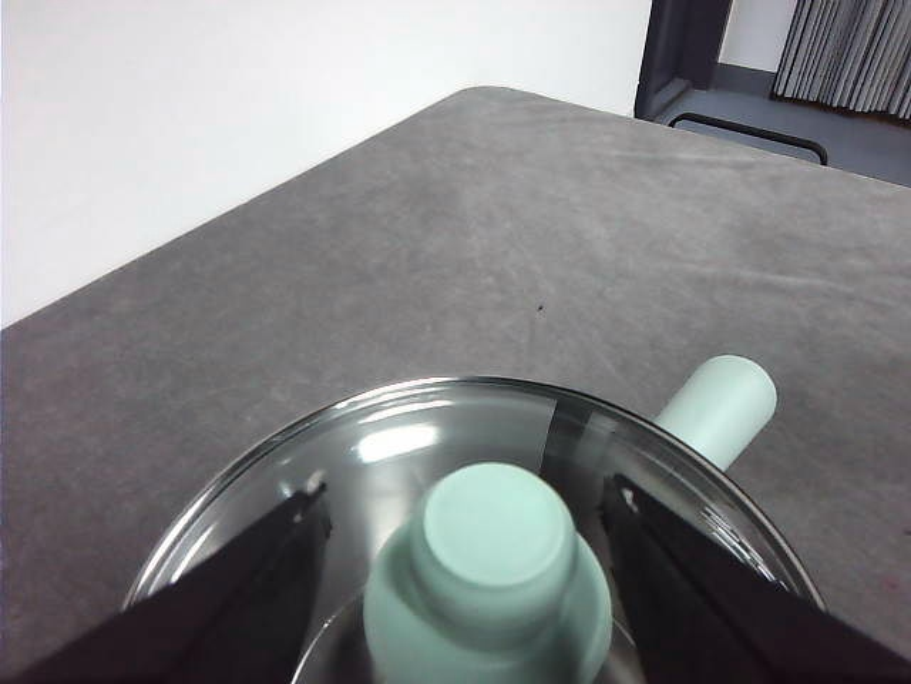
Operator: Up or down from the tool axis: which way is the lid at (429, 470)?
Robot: It's down.
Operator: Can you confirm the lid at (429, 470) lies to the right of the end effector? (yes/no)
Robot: no
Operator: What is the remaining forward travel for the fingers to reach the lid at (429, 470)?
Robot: Something like 2.8 in.
